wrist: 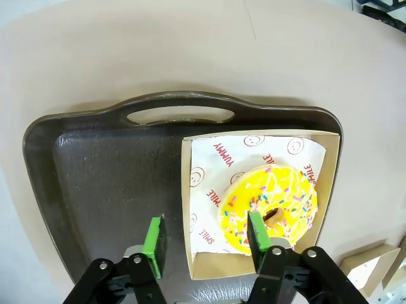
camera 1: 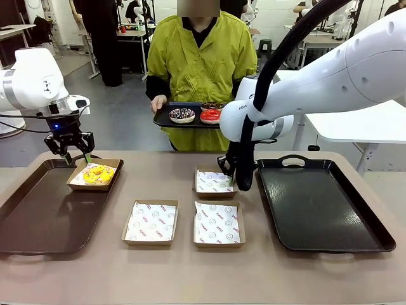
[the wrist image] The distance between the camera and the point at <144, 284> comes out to 0.08 meters.
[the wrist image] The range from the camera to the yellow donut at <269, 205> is 0.18 meters.
